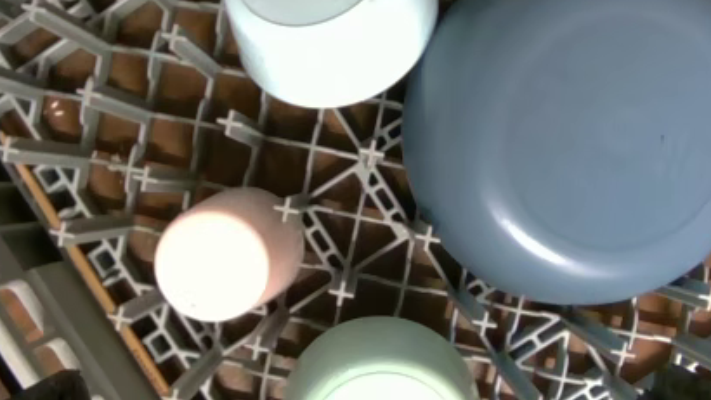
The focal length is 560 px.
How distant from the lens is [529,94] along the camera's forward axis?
0.273 meters

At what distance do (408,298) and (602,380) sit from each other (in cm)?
13.7

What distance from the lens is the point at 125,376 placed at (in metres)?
0.351

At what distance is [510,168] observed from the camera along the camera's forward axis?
0.276 meters

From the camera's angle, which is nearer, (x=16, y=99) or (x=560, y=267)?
(x=560, y=267)

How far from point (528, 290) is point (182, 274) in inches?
7.06

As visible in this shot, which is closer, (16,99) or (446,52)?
(446,52)

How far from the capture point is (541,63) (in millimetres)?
272

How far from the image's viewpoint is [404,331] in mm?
316

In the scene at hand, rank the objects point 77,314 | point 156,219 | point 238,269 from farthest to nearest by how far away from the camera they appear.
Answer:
point 156,219
point 77,314
point 238,269

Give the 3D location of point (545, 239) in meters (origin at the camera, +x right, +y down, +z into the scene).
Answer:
(0.095, 0.020, 0.280)

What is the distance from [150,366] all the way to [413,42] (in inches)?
10.37

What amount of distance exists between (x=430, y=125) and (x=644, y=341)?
8.62 inches

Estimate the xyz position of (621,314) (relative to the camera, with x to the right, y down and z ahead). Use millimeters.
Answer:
(177, 76, 370)

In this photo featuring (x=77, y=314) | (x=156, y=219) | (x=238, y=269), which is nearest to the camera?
(x=238, y=269)

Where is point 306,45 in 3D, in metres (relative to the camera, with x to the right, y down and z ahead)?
(-0.024, -0.075, 0.274)

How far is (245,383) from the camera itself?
0.378 meters

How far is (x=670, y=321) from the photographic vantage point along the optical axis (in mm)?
373

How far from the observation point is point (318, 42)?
0.272m

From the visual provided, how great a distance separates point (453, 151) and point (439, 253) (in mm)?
106

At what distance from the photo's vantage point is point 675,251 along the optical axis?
28.4cm

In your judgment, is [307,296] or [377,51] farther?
[307,296]

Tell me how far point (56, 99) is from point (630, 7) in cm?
35.2
